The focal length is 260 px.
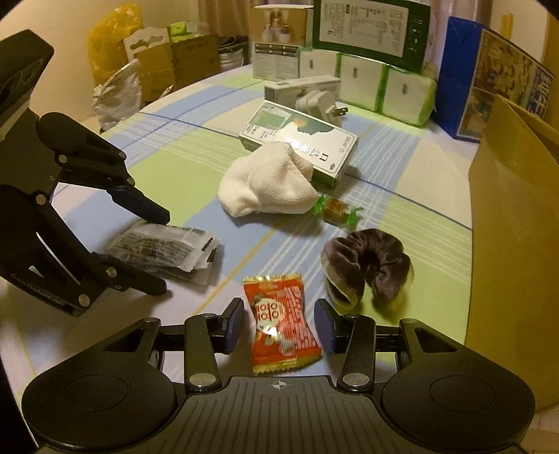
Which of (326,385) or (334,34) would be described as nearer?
(326,385)

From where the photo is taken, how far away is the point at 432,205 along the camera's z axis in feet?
0.813

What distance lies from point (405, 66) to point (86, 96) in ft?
5.727

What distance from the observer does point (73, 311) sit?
109mm

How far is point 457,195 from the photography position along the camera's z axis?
10.25 inches

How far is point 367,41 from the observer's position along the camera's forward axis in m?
0.321

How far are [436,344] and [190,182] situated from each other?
26.3cm

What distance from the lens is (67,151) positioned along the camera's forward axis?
0.129 m

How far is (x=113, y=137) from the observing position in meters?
0.362

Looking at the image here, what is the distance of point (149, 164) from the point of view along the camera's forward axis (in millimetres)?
295

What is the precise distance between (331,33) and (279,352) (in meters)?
0.479

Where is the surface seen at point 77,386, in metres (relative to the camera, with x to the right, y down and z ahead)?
(-0.049, 0.035, 0.042)

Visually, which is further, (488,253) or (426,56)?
(426,56)

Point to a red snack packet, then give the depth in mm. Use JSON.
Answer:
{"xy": [281, 328], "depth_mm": 134}

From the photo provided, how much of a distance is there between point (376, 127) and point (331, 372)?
36.2cm

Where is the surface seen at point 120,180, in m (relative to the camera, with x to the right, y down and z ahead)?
(-0.120, -0.046, 0.168)

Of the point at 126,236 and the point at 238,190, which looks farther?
the point at 238,190

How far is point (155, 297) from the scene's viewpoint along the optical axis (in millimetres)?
175
